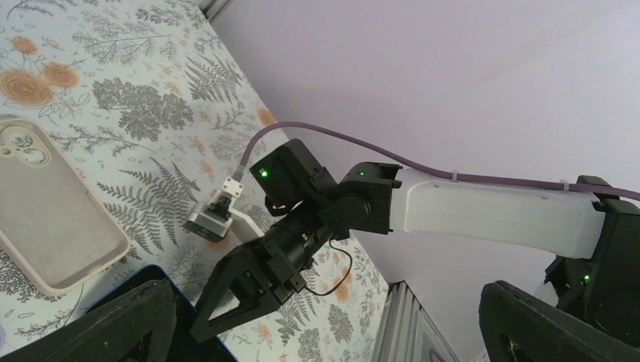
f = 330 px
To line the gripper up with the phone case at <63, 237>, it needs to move 224 mm left.
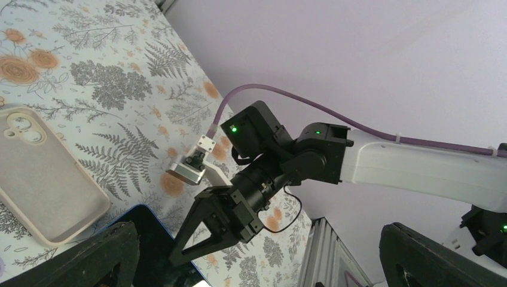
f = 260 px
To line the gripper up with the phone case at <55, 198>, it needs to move 218 mm left.
